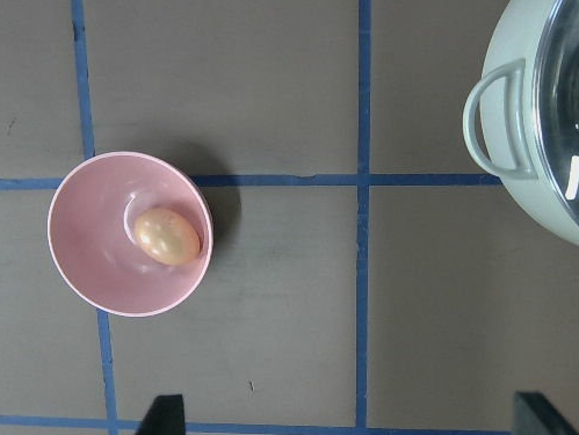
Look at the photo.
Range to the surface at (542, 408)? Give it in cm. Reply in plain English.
Along the camera's viewing axis, the surface at (542, 408) is 13.1cm out.
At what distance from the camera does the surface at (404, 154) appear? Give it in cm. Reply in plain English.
In this image, the depth of the surface at (404, 154) is roughly 44.9cm.
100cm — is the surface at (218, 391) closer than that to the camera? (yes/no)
yes
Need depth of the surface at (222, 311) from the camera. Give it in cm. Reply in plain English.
The distance from the camera to the surface at (222, 311) is 49.5cm.
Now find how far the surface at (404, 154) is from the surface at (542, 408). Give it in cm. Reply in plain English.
In the real scene, the surface at (542, 408) and the surface at (404, 154) are separated by 33.5cm, point to point.
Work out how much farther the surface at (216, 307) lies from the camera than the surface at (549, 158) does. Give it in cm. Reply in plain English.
The offset in depth of the surface at (216, 307) relative to the surface at (549, 158) is 18.8cm.
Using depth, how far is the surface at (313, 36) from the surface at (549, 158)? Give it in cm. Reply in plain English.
The distance from the surface at (313, 36) to the surface at (549, 158) is 21.8cm.
